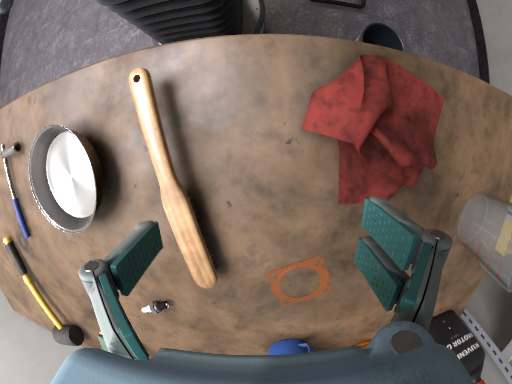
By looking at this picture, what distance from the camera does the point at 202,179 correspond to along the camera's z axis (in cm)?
25.8

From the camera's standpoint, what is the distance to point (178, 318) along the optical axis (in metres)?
0.333

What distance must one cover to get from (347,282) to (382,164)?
0.605ft

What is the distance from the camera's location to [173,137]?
0.796ft

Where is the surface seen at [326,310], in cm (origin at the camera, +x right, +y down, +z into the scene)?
(11.5, 19.3, 32.2)

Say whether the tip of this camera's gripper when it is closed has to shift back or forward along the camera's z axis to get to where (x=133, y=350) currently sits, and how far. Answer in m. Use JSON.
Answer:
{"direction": "back", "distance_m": 0.077}

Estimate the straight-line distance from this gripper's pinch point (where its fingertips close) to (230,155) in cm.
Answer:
14.1

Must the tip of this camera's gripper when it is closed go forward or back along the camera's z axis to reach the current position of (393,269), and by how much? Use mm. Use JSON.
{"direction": "back", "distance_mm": 35}

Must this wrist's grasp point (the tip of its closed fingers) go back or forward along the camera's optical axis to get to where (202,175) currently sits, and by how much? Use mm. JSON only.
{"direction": "forward", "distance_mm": 128}

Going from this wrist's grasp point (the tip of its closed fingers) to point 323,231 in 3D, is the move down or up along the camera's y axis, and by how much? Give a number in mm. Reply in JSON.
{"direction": "down", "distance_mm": 25}

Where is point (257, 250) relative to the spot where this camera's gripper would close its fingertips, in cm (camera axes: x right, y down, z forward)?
(0.0, 5.1, 15.8)

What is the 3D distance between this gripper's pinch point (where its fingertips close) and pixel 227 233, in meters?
0.158

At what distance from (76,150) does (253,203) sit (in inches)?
9.83

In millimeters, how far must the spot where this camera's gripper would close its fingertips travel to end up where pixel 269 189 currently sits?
136

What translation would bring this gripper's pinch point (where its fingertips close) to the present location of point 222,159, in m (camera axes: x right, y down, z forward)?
(-0.040, -0.061, 0.122)

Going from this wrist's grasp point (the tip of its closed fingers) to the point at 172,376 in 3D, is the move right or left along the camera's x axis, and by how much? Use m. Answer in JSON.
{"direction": "left", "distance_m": 0.017}

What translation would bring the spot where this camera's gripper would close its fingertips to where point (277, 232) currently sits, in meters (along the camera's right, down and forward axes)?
(0.024, 0.025, 0.149)

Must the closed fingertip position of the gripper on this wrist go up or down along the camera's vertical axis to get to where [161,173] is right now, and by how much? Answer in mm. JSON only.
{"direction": "up", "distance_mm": 44}

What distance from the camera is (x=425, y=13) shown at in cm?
82.7

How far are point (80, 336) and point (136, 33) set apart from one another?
1391 millimetres
